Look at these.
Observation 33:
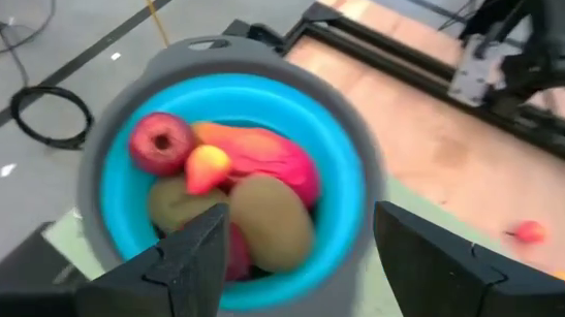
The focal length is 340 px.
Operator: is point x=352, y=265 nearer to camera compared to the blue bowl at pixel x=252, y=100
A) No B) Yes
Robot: B
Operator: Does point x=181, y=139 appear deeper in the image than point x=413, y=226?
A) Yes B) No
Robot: A
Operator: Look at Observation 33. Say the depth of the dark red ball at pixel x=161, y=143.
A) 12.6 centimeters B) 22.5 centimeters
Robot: B
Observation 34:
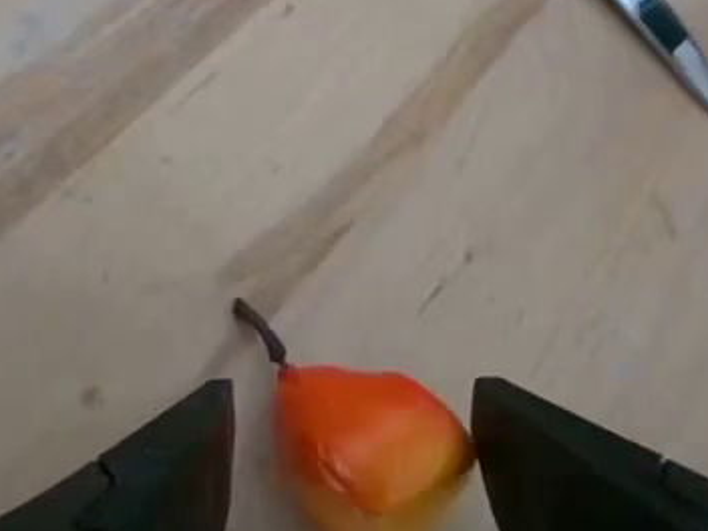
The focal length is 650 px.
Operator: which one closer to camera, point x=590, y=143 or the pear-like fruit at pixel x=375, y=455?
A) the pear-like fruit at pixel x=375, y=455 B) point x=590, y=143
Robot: A
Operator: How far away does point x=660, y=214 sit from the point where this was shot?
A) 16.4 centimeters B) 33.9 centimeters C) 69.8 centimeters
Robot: A
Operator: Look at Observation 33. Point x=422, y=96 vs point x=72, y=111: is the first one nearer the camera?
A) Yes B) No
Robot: A
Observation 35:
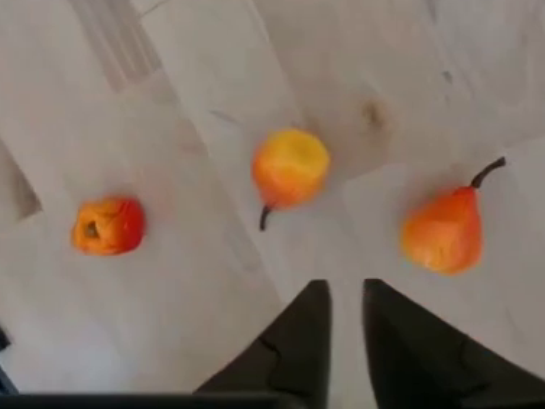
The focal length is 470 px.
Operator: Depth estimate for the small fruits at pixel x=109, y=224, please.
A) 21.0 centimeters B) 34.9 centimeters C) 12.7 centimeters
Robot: A
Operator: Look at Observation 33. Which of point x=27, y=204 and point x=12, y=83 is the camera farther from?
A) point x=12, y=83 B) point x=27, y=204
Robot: A
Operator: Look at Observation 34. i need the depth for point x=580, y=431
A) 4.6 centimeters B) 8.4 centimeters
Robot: B
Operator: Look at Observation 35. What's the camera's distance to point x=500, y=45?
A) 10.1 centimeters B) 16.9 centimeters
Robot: B
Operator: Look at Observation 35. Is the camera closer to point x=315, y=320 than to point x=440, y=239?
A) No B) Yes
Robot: B
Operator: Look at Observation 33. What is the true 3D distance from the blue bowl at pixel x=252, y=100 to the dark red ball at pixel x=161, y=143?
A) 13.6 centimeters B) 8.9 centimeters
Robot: B
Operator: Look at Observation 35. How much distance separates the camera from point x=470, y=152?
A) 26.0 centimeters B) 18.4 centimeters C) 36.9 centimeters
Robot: B
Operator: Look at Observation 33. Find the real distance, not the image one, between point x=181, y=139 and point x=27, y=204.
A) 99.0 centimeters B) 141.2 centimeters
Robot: B
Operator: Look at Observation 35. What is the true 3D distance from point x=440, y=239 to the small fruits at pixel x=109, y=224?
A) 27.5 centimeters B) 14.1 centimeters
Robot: B
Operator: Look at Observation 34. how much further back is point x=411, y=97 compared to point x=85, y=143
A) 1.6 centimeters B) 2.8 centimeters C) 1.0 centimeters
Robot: B
